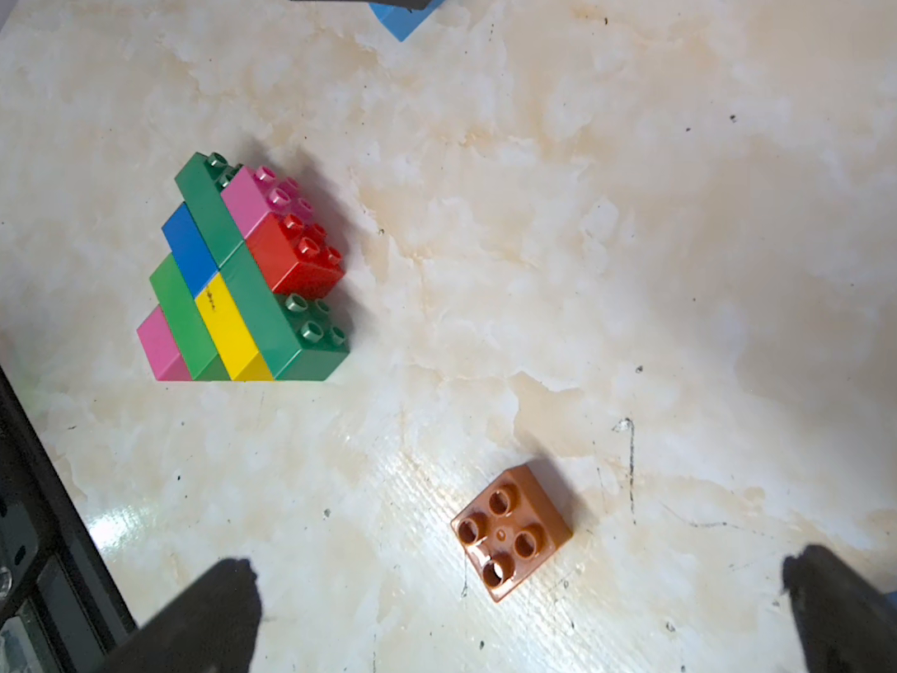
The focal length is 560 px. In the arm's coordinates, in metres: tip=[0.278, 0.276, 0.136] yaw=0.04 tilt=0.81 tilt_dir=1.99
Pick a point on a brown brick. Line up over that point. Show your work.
Brown brick: at (512, 531)
Spot straight below the gripper: (651, 511)
Offset right in the image ≈ -0.048 m
Offset up in the image ≈ -0.006 m
Image right, in the arm's axes = (cos(yaw), sin(yaw)) = (cos(0.04), sin(0.04)) = (0.999, 0.040)
Image up, in the arm's axes = (-sin(yaw), cos(yaw)) = (-0.040, 0.999)
Move = offset right * image right + offset up * image up = -0.048 * (0.999, 0.040) + (-0.006) * (-0.040, 0.999) = (-0.048, -0.008) m
Target = tip + move = (0.278, 0.276) + (-0.048, -0.008) = (0.230, 0.268) m
Length of the move = sqrt((-0.048)^2 + (-0.008)^2) = 0.049 m
Already lined up (within 0.02 m)? 0.049 >= 0.02, so no
